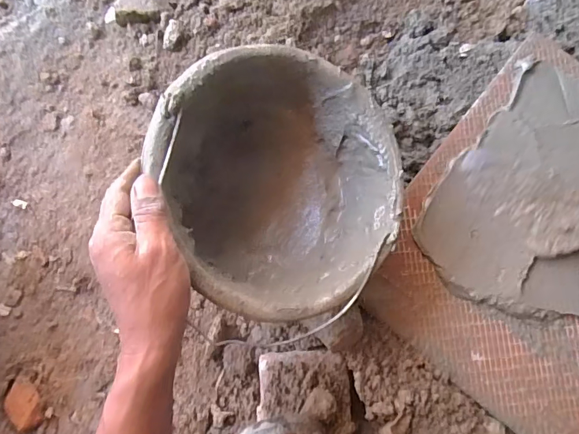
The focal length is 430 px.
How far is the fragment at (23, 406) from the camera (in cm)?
52.6
